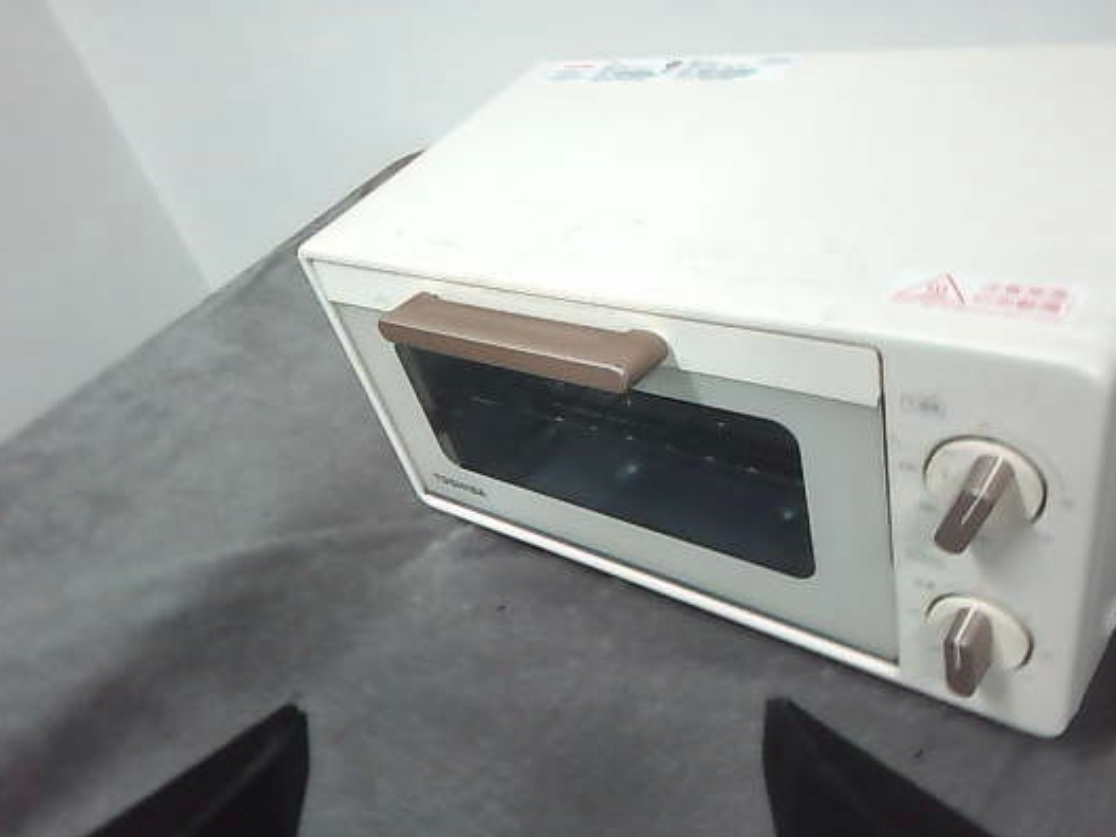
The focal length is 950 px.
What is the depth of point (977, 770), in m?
0.392
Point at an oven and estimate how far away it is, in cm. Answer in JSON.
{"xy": [787, 210], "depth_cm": 35.8}
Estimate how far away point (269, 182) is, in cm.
123.6
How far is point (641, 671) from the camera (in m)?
0.475
